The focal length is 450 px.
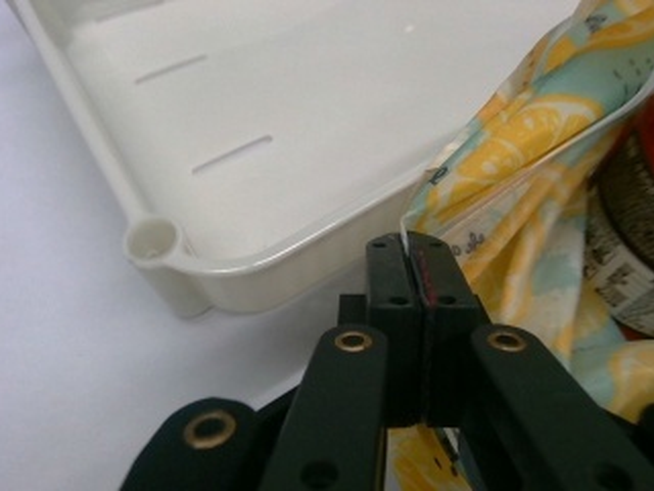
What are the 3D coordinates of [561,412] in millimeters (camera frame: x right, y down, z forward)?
(30, 21, 54)

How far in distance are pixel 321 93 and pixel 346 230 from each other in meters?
0.10

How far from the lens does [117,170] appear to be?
133 mm

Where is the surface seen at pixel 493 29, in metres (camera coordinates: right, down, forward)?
(0.089, -0.115, 0.230)

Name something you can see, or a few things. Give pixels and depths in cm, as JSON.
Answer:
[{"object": "tray", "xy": [158, 246], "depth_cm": 12.1}, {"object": "bag", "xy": [499, 172], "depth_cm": 10.1}]

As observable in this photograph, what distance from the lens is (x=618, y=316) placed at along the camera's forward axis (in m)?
0.13

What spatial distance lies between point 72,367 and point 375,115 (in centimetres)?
14.8

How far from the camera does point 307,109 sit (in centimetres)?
19.8

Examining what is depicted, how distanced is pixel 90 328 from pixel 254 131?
0.319ft

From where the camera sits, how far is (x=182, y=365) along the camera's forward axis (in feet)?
0.46

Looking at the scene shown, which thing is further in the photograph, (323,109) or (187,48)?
(187,48)

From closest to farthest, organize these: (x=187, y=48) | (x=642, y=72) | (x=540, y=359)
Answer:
(x=540, y=359) < (x=642, y=72) < (x=187, y=48)

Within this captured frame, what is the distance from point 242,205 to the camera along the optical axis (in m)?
0.17

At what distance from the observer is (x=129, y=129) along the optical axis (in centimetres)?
19.2

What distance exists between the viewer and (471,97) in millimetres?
203

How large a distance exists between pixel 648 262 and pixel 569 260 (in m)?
0.03

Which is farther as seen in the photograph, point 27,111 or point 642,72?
point 27,111

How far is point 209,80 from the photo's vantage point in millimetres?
208
